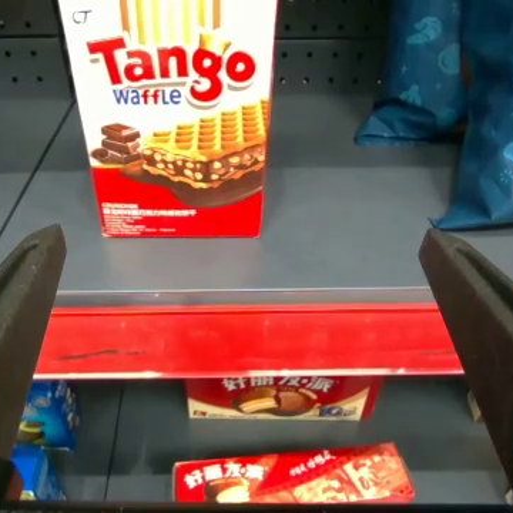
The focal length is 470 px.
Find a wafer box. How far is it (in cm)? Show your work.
Location: (359, 475)
Edges: (173, 473), (408, 473)
Span in the image = 408 - 173 = 235 px
True span ≈ 25.6 cm
Depth = focal length * true span / span in the image = 470 * 25.6 / 235 = 51.2 cm
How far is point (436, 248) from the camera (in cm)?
11.8
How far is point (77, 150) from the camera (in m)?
0.39
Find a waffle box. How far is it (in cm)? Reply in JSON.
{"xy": [168, 56], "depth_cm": 23.8}
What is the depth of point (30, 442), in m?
0.61
